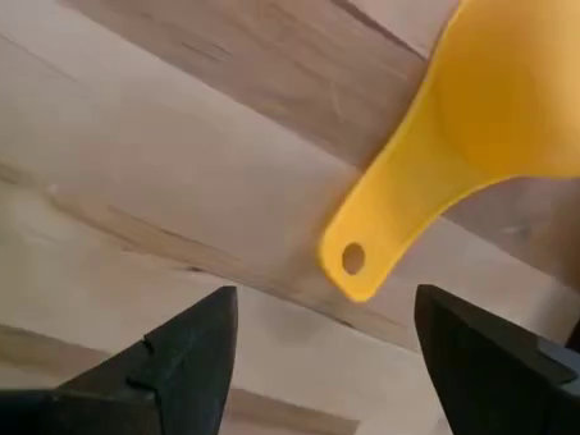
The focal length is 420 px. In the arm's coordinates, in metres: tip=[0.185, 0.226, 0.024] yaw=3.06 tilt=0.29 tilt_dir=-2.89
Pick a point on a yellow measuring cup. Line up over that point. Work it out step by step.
Yellow measuring cup: pixel (542, 101)
Spot straight below the gripper: (294, 260)
Offset right in the image ≈ 0.062 m
Offset up in the image ≈ 0.052 m
Image right, in the arm's axes = (cos(yaw), sin(yaw)) = (cos(3.06), sin(3.06)) = (-0.997, 0.082)
Image up, in the arm's axes = (-sin(yaw), cos(yaw)) = (-0.082, -0.997)
Move = offset right · image right + offset up · image up = 0.062 · (-0.997, 0.082) + 0.052 · (-0.082, -0.997) = (-0.066, -0.047) m
Goal = tip + move = (0.185, 0.226) + (-0.066, -0.047) = (0.119, 0.179) m
Distance to move = √((-0.066)² + (-0.047)²) = 0.081 m
Lined up to begin with (within 0.02 m)? 0.081 ≥ 0.02, so no
